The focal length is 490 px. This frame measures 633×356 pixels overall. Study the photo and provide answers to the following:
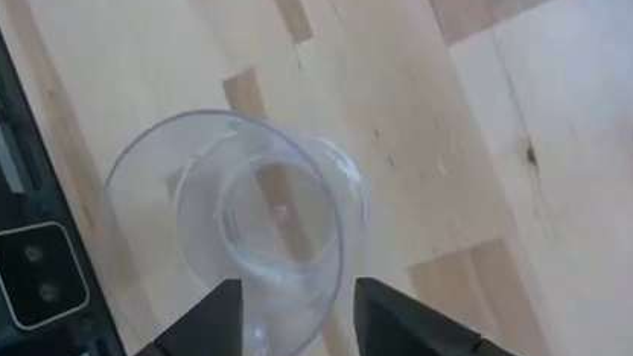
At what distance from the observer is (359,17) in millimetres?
200

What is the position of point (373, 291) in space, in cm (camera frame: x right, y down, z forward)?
(1.1, 2.2, 9.8)

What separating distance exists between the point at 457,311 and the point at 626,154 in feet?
0.262

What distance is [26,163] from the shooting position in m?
0.231

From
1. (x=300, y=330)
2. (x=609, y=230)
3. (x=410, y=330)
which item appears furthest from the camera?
(x=300, y=330)

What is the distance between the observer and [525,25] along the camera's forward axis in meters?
0.190

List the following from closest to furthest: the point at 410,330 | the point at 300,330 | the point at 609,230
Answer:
the point at 410,330 < the point at 609,230 < the point at 300,330

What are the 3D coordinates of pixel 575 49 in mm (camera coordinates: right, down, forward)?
(89, -44, 187)

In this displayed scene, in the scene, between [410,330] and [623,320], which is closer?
[410,330]

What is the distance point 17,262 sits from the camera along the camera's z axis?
190 millimetres

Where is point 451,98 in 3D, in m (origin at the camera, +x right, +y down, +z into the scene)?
(0.049, -0.029, 0.195)

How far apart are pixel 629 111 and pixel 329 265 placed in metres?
0.118

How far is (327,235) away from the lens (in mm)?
206

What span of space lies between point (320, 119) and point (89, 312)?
0.469ft

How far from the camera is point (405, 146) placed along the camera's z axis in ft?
0.654

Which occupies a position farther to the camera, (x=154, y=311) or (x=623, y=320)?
(x=154, y=311)

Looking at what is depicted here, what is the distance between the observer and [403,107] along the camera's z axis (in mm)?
199

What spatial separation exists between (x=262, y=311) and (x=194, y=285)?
0.111 ft

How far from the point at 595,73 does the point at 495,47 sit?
0.034 meters

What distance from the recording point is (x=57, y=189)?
9.06 inches

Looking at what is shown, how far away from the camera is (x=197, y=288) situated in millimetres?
218

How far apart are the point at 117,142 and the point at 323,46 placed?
4.08 inches

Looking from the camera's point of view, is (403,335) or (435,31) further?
(435,31)
